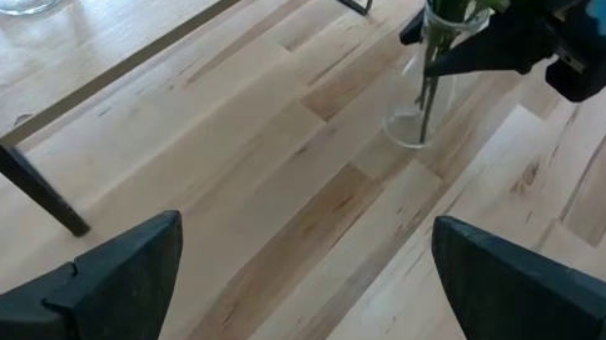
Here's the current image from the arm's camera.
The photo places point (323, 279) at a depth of 347mm.
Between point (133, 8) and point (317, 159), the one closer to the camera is point (133, 8).
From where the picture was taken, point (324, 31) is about 484mm away.
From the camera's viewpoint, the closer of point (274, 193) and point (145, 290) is point (145, 290).
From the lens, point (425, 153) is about 421mm away.
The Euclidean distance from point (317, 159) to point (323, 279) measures 116mm.
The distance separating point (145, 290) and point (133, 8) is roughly 240mm.
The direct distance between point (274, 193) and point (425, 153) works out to 161mm.
